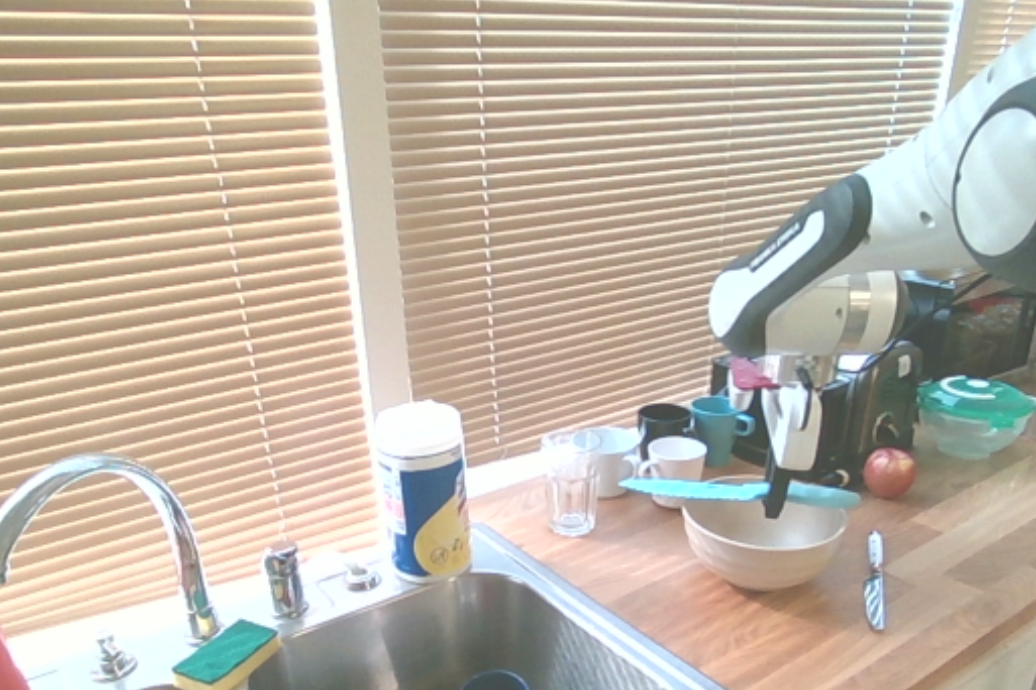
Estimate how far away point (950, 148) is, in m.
0.505
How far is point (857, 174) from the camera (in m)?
0.595
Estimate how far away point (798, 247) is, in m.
0.645
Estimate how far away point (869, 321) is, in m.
0.741
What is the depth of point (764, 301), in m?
0.704
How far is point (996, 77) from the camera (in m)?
0.467
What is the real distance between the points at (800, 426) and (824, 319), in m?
0.130
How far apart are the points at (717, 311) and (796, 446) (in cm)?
17.8
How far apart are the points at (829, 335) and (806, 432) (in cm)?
12.0
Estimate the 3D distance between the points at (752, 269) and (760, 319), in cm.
4.7
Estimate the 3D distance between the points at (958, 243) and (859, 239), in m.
0.065
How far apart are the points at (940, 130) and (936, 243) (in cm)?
7.7
